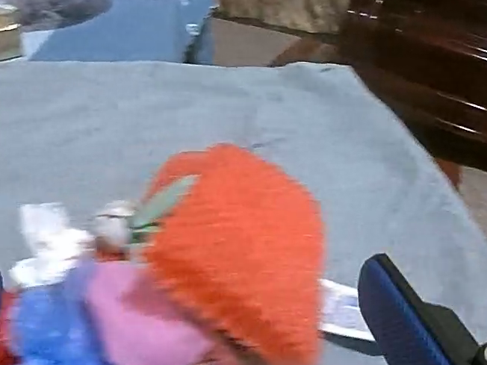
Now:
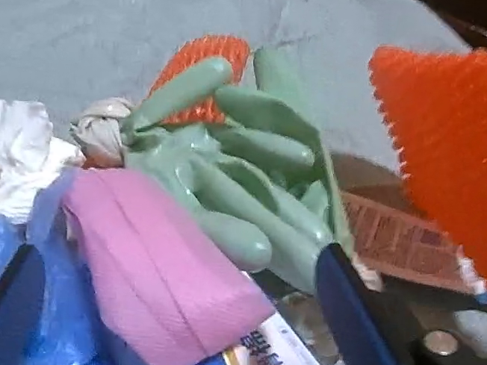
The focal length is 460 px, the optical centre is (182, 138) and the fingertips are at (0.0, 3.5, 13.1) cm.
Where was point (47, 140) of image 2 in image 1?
[67, 229]
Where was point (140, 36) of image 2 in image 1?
[139, 137]
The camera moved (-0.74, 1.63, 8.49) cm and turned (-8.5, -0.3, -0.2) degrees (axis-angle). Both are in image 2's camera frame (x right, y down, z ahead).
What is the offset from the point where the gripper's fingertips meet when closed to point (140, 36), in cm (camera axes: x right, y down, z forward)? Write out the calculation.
Match in image 1: (139, 137)
Lens distortion: too large to triangulate
Estimated depth ≈ 37.0 cm
Right of the camera ≈ -3.4 cm
Down from the camera ≈ -8.4 cm
From the fingertips = (right, down, depth) - fingertips = (-3.4, -8.4, 37.0) - (0.0, 3.5, 13.1) = (-3.4, -11.9, 23.9) cm
Between the fingers? no
